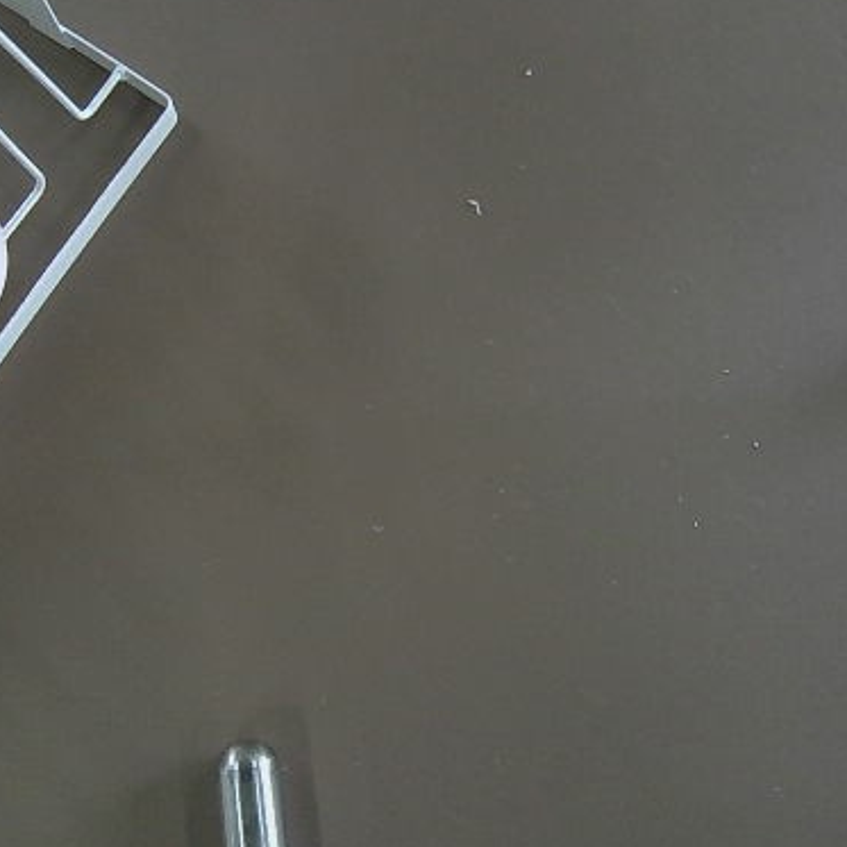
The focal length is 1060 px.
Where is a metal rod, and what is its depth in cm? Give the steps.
Position in the image: (250, 768)
Endpoints: (225, 839), (281, 834)
Apparent size = sqrt((281 - 225)^2 + (839 - 834)^2) = 56 px
True size ≈ 2.1 cm
Distance from the camera = focal length * true size / apparent size = 1060 * 2.1 / 56 = 39.8 cm
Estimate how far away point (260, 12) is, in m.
0.444
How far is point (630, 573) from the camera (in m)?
0.416
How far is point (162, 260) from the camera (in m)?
0.427
